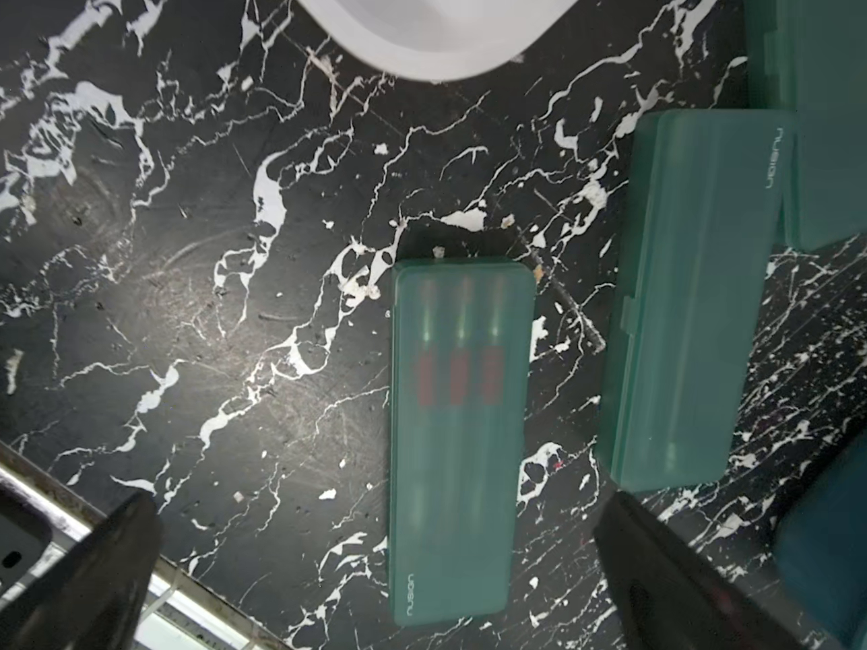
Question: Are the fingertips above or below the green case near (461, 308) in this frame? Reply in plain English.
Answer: In the frame, the fingertips are below the green case near (461, 308).

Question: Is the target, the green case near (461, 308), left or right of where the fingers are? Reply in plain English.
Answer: In this image, the green case near (461, 308) sits on the gripper's right.

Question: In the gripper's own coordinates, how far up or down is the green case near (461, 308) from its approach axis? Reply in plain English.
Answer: In gripper coordinates, the vertical correction needed to align with the green case near (461, 308) is 2.8cm down.

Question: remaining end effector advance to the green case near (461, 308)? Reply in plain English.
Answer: Along the tool axis, the green case near (461, 308) sits beyond the tool tip by 11.9cm.

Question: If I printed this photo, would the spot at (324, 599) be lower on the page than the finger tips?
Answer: Yes.

